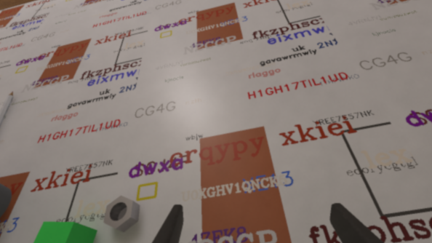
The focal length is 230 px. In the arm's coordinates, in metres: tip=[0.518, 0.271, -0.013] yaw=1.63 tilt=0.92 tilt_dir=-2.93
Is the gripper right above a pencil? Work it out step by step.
Pencil: at (2, 114)
Going straight down, the gripper lands at: (266, 241)
Offset right in the image ≈ -0.371 m
Offset up in the image ≈ 0.188 m
Image right, in the arm's axes = (cos(yaw), sin(yaw)) = (cos(1.63), sin(1.63)) = (-0.059, 0.998)
Image up, in the arm's axes = (-sin(yaw), cos(yaw)) = (-0.998, -0.059)
Move = offset right × image right + offset up × image up = -0.371 × (-0.059, 0.998) + 0.188 × (-0.998, -0.059) = (-0.166, -0.381) m
New position = tip + move = (0.518, 0.271) + (-0.166, -0.381) = (0.352, -0.110) m
Length of the move = √((-0.166)² + (-0.381)²) = 0.416 m
Lined up (within 0.02 m)? 0.416 ≥ 0.02, so no
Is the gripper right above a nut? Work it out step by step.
Nut: at (116, 211)
Going straight down, the gripper lands at: (266, 241)
Offset right in the image ≈ -0.135 m
Offset up in the image ≈ 0.030 m
Image right, in the arm's axes = (cos(yaw), sin(yaw)) = (cos(1.63), sin(1.63)) = (-0.059, 0.998)
Image up, in the arm's axes = (-sin(yaw), cos(yaw)) = (-0.998, -0.059)
Move = offset right × image right + offset up × image up = -0.135 × (-0.059, 0.998) + 0.030 × (-0.998, -0.059) = (-0.022, -0.137) m
New position = tip + move = (0.518, 0.271) + (-0.022, -0.137) = (0.496, 0.134) m
Length of the move = √((-0.022)² + (-0.137)²) = 0.139 m
Lined up (within 0.02 m)? 0.139 ≥ 0.02, so no
